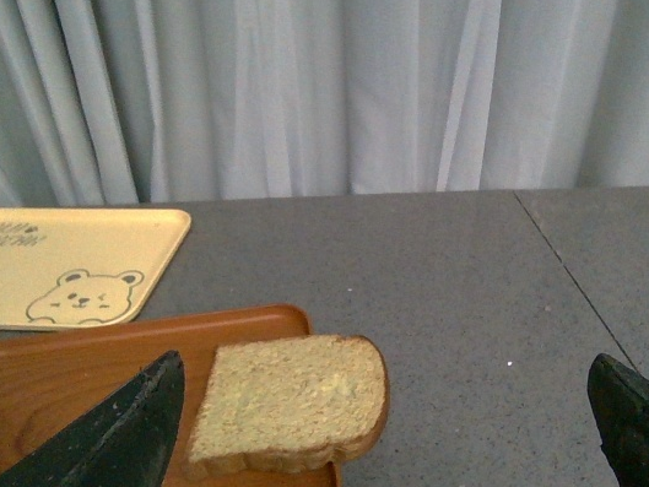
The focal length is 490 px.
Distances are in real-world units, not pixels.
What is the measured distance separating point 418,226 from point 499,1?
27.0 centimetres

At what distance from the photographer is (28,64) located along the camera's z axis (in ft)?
1.952

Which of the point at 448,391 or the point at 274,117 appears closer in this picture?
the point at 448,391

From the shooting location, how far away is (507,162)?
66.3cm

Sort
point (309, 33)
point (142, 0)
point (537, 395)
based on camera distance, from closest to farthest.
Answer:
1. point (537, 395)
2. point (142, 0)
3. point (309, 33)

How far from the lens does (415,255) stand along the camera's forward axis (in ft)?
1.856

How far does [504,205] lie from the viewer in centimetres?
65.9

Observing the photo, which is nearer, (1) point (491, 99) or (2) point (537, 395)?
(2) point (537, 395)

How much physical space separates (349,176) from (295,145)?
0.292 feet

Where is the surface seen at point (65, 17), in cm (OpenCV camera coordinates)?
(-29.1, -25.5, 56.7)

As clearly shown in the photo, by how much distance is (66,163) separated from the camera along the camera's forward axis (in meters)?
0.674

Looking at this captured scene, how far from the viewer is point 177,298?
51.5 cm

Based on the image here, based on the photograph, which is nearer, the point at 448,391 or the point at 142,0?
the point at 448,391

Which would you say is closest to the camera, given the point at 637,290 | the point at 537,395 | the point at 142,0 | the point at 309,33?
the point at 537,395

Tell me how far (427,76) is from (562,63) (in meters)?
0.162

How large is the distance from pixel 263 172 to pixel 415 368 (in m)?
0.375

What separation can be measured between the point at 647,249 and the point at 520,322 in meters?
0.228

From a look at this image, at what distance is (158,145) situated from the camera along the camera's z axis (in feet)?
2.162

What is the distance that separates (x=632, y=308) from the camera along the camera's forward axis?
0.472 m

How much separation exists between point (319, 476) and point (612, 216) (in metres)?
0.525

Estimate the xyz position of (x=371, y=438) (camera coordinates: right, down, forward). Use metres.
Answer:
(0.032, 0.132, 0.326)

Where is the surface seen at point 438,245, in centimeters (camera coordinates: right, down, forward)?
(13.7, 0.3, 58.2)

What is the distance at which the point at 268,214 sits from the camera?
0.663 meters
